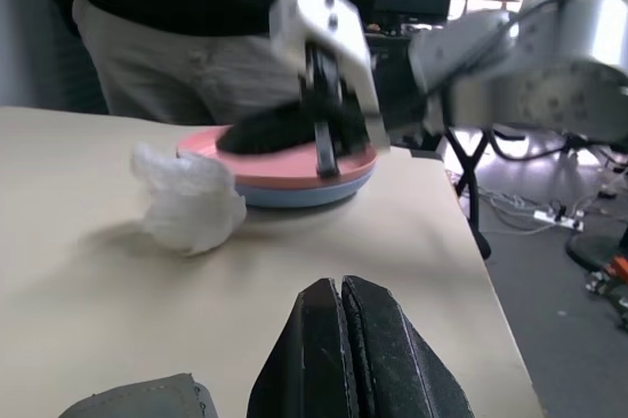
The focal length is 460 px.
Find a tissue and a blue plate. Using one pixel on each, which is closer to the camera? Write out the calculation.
Tissue: pixel (196, 210), depth ≈ 29.6 cm
Blue plate: pixel (338, 193), depth ≈ 39.5 cm
Compare the depths: 29.6 < 39.5
Closer to the camera: tissue
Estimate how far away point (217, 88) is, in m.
0.742
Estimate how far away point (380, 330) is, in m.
0.073
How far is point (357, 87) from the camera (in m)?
0.245
